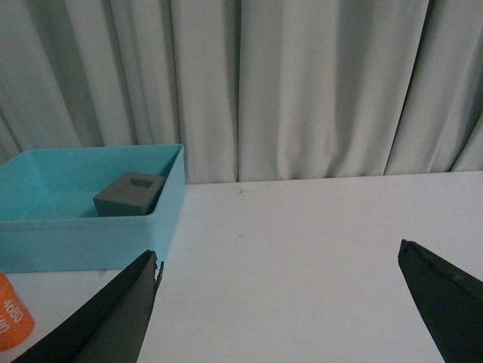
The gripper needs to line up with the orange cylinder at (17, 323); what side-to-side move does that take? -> Around 26.6 cm left.
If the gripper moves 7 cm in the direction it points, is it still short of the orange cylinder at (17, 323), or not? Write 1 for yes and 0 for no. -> 1
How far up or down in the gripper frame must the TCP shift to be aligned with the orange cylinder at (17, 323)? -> You'd move 23.9 cm down.
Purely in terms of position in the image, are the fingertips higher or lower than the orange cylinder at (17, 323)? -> The fingertips are higher in the image.
